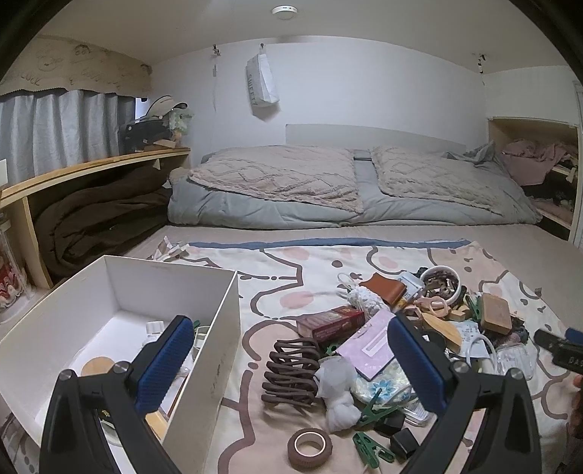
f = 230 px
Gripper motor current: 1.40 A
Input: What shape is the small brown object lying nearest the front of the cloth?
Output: It is a round ring with a hole in the middle.
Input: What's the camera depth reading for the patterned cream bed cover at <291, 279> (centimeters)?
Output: 48.1 centimetres
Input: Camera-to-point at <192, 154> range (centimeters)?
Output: 120.9 centimetres
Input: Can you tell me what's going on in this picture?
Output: A robot's gripper with two blue-padded fingers is over a patterned cloth, with an assorted pile of small objects on one side and a white box on the other, in a bedroom with a bed behind.
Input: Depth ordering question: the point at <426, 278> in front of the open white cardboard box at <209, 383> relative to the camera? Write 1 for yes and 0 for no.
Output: 0
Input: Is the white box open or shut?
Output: Open, with items inside
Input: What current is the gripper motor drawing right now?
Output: The gripper motor is drawing 1.40 A.
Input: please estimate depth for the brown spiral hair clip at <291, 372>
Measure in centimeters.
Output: 22.7 centimetres
